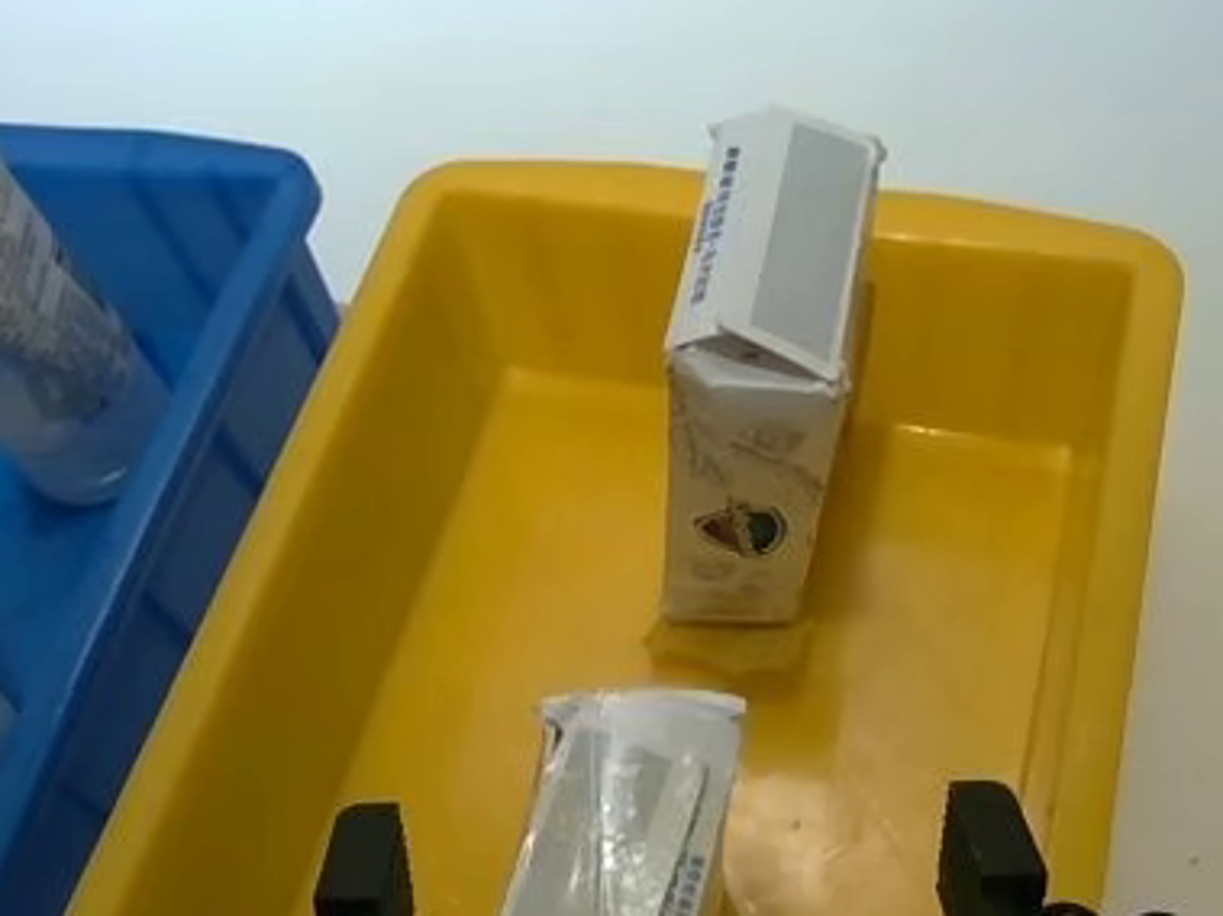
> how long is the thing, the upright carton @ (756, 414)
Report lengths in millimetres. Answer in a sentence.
Taking its longest dimension, the upright carton @ (756, 414) measures about 117 millimetres.
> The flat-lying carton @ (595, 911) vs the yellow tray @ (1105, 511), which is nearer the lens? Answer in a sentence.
Between the yellow tray @ (1105, 511) and the flat-lying carton @ (595, 911), the nearer to the camera turns out to be the flat-lying carton.
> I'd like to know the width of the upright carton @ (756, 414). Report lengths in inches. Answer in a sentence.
The span of the upright carton @ (756, 414) from edge to edge is 1.3 inches.
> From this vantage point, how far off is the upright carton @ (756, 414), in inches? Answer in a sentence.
The camera sees the upright carton @ (756, 414) at a depth of 9.1 inches.
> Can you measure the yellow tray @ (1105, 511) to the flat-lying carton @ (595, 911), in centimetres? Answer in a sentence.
The segment joining the yellow tray @ (1105, 511) and the flat-lying carton @ (595, 911) has a length of 13.0 centimetres.
